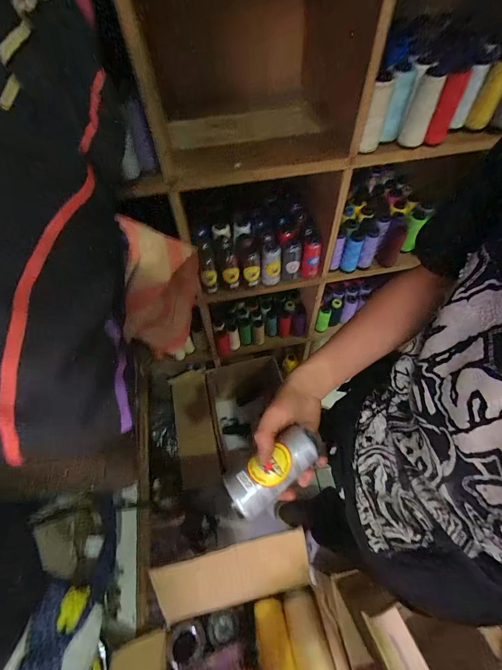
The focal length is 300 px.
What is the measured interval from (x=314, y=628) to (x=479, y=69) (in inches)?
35.64

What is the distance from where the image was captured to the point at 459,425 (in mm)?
227

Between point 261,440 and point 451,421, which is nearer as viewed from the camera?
point 451,421

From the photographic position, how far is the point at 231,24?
0.276 m

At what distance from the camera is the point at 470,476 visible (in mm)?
226

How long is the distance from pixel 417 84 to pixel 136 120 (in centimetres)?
46.4

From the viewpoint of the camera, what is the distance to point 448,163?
0.795 metres

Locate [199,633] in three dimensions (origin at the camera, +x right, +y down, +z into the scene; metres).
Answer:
(-0.070, 0.406, 0.414)

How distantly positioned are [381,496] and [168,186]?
0.569 meters

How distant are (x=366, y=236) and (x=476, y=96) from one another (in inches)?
11.99

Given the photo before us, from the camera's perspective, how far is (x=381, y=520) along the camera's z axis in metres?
0.330

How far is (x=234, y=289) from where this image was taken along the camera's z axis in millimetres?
795

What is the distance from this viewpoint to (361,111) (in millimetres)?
507

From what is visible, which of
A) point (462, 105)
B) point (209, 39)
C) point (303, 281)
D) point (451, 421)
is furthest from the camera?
point (303, 281)

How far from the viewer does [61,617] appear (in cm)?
32.5

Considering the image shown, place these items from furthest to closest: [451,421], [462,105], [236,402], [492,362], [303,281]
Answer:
[236,402]
[303,281]
[462,105]
[451,421]
[492,362]

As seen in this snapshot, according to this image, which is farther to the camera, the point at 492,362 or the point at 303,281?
the point at 303,281

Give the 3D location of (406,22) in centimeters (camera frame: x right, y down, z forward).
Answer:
(27.2, -54.8, 53.4)

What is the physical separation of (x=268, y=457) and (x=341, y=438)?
8.35 inches

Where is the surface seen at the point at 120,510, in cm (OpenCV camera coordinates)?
(-20.8, 27.9, 48.4)

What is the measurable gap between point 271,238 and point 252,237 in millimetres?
46

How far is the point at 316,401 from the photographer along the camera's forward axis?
0.378 m

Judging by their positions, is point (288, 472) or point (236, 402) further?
point (236, 402)
